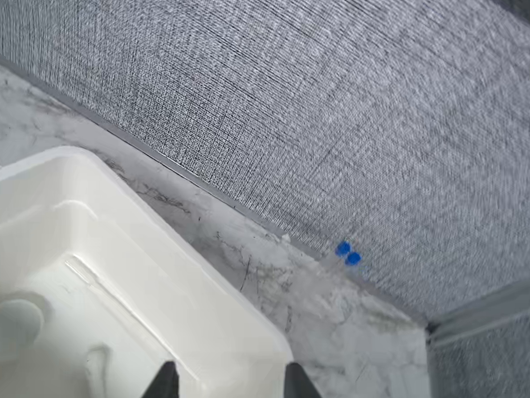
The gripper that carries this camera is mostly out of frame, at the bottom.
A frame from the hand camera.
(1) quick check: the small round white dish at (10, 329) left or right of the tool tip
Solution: Left for the small round white dish at (10, 329).
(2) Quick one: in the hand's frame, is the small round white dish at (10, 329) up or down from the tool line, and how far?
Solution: The gripper should go 19.7cm down.
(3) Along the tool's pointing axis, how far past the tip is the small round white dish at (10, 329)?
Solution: 20.2cm along the approach axis.
